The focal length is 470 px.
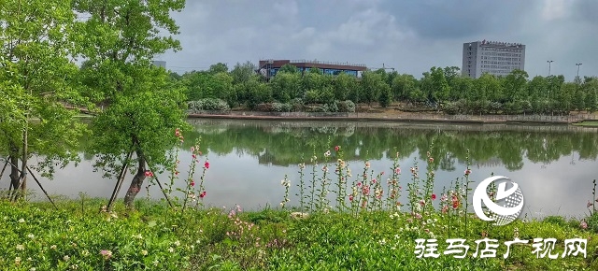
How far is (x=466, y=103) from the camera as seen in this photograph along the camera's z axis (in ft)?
172

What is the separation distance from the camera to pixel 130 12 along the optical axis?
9445mm

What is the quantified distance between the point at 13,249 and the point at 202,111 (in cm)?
4736

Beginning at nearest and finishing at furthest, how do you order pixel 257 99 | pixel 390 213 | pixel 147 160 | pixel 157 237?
pixel 157 237, pixel 390 213, pixel 147 160, pixel 257 99

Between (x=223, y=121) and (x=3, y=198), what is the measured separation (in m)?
37.3

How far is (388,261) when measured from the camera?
3.10 m

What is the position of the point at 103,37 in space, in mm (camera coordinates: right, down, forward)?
(-3551, -1771, 8445)

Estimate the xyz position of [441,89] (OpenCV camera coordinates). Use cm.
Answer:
(1702, -553, 5562)

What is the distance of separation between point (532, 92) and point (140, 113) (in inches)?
2213

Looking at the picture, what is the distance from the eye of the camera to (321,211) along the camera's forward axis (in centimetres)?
585

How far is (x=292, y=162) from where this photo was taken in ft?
60.6

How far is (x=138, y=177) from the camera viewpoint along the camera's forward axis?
9.52m

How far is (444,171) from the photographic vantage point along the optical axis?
15.7 metres

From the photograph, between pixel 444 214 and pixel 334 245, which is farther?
pixel 444 214

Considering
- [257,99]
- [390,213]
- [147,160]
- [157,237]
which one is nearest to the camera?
[157,237]

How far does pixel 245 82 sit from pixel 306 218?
52.7 meters

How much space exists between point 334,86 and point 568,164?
3576cm

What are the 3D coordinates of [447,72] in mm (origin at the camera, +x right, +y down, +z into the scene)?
(19284, -8212, 60625)

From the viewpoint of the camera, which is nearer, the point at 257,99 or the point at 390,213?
the point at 390,213

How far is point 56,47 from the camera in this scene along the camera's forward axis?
7.50 meters

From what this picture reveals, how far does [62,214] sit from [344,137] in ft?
86.8

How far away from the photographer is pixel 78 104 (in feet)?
28.1
